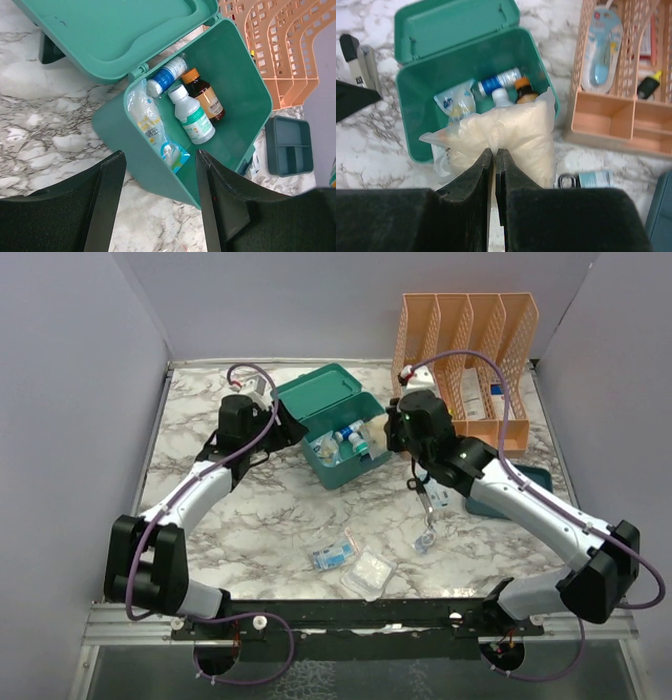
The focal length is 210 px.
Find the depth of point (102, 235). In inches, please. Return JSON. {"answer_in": 3.8}
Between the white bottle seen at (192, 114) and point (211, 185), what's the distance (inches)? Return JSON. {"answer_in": 9.2}
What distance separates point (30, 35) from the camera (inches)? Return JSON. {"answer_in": 9.7}
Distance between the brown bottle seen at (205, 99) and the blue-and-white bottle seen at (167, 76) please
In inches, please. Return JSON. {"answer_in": 3.1}
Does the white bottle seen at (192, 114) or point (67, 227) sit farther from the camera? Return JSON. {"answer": "white bottle seen at (192, 114)"}
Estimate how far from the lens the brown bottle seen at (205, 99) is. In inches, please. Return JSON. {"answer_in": 13.8}
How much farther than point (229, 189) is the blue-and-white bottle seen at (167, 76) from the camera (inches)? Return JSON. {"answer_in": 9.5}
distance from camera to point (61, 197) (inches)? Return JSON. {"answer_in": 2.6}
